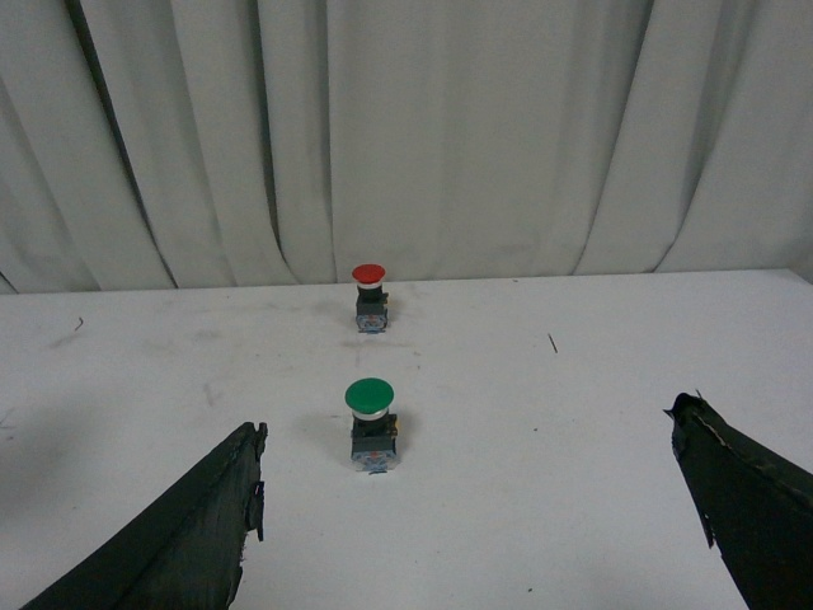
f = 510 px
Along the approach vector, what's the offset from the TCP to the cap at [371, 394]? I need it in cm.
24.1 centimetres.
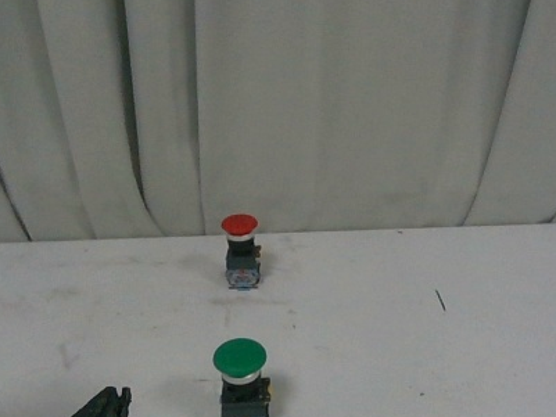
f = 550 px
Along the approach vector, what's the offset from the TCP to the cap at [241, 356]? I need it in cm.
24.0 centimetres.
